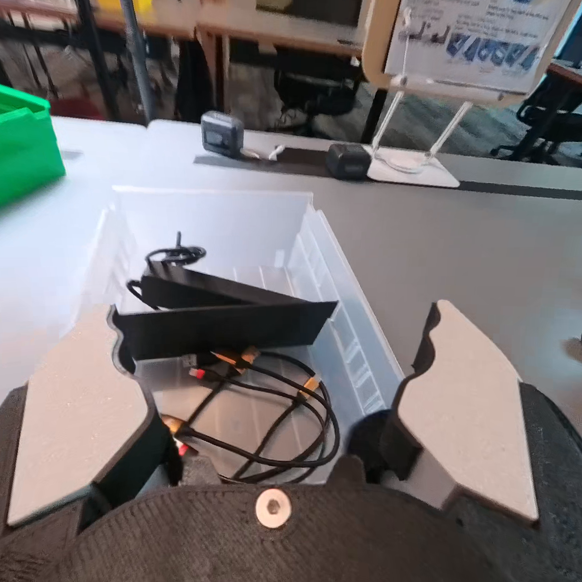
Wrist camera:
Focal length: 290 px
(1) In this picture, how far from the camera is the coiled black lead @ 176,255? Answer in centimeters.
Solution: Approx. 25.4 cm.
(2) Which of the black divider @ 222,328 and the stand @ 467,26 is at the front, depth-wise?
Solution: The black divider.
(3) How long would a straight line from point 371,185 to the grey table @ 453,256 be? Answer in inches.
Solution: Approx. 8.9 in.
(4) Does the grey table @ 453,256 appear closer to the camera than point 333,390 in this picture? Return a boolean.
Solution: False
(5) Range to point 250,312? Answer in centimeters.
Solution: Approx. 25.2 cm.
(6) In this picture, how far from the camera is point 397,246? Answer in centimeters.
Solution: Approx. 48.3 cm.
